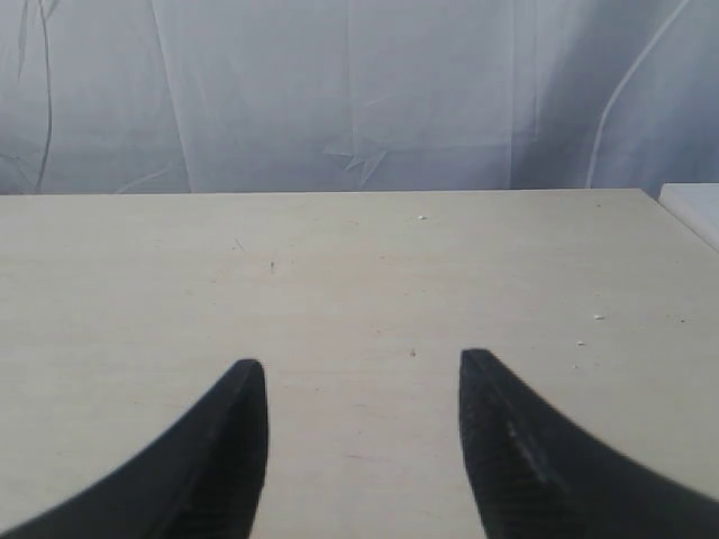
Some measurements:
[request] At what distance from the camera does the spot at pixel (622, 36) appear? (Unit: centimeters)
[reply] Roughly 71.3 cm from the viewpoint.
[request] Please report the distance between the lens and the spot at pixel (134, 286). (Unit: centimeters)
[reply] 50.9 cm, roughly.
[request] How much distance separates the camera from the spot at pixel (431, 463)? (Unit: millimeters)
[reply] It's roughly 338 mm from the lens.
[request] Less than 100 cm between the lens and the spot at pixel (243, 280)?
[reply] yes
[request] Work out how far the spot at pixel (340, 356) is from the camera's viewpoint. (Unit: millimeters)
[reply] Roughly 423 mm.
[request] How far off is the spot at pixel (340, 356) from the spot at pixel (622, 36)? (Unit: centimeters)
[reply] It's about 57.6 cm.
